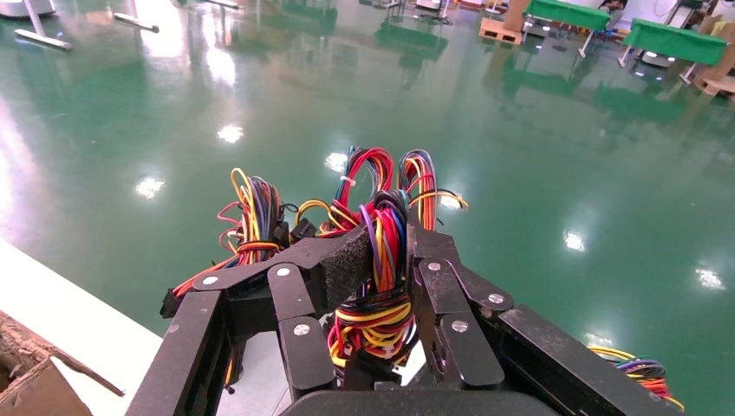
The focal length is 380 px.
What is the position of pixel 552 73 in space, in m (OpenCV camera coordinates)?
(1.984, -1.509, 4.083)

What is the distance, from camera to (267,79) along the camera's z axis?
303.6 cm

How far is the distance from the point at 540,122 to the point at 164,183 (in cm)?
282.5

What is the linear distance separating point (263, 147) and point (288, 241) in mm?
2128

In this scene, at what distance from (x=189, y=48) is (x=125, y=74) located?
71.2 centimetres

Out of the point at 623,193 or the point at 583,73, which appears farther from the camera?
the point at 583,73

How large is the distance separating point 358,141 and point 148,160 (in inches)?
48.80

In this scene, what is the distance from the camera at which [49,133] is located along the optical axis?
2096 mm

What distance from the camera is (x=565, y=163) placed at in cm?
269.9

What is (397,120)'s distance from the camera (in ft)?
9.327

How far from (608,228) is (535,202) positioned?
0.434 m

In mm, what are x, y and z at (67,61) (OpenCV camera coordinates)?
(-2237, -1116, 2767)

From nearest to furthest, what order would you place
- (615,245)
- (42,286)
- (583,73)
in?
1. (42,286)
2. (615,245)
3. (583,73)

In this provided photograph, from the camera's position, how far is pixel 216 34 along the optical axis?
3.605 m

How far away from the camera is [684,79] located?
15.255 feet

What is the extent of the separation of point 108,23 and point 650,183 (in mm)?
4683

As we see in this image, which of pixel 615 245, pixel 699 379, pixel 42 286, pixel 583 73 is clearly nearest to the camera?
pixel 42 286

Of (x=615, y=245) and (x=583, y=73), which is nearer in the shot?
(x=615, y=245)

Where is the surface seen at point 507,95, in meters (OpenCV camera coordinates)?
(1.265, -1.070, 3.466)

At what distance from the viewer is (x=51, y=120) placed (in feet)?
7.188

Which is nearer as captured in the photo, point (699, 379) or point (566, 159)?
point (699, 379)

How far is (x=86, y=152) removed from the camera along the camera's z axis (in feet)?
6.604

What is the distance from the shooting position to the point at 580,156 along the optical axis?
9.233ft
